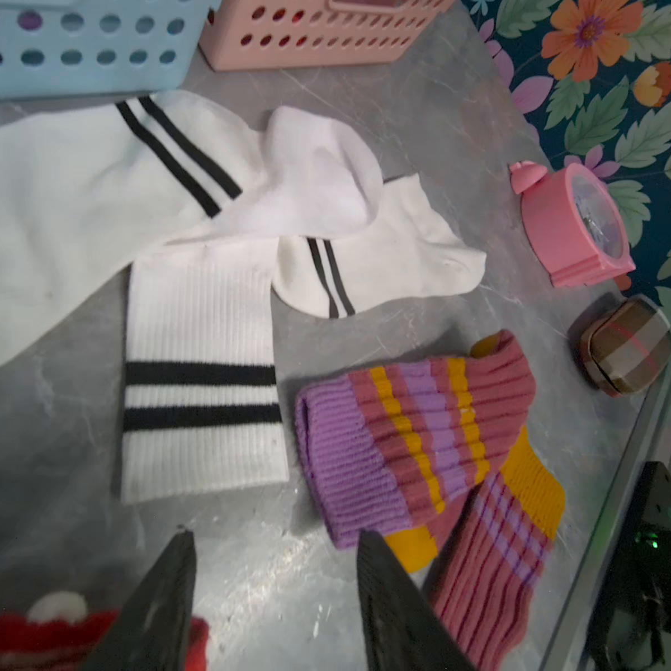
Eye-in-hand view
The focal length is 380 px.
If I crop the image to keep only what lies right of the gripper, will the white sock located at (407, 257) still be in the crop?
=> yes
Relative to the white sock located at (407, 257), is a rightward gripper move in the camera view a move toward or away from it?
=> toward
